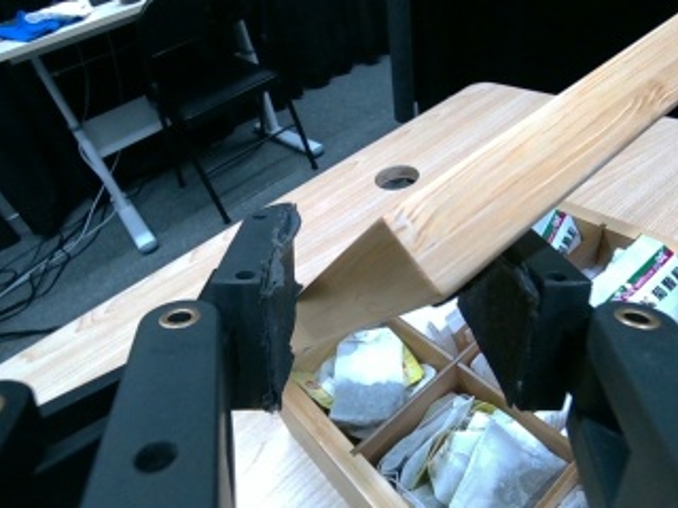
Prompt: If I'm looking through this camera, how far away is the spot at pixel (452,58) (m)? Round it. Digits only.
Response: 1.2

Prompt: What distance separates the spot at pixel (384,144) from the lid @ (537,149) (m)? Round it. Digits only.
Response: 0.5

Prompt: Compare the depth of the spot at pixel (236,49) and the lid @ (537,149). Which is farther?
Response: spot at pixel (236,49)

Prompt: Estimate depth: the spot at pixel (145,119). Give it in m. Round it. Digits only.
Response: 1.8

Prompt: How far is the spot at pixel (384,144) from where the picture was taken (m)? Round it. Digits only.
Response: 0.6

Prompt: Is it the case that the spot at pixel (299,85) lies farther from the camera than the spot at pixel (537,200)?
Response: yes

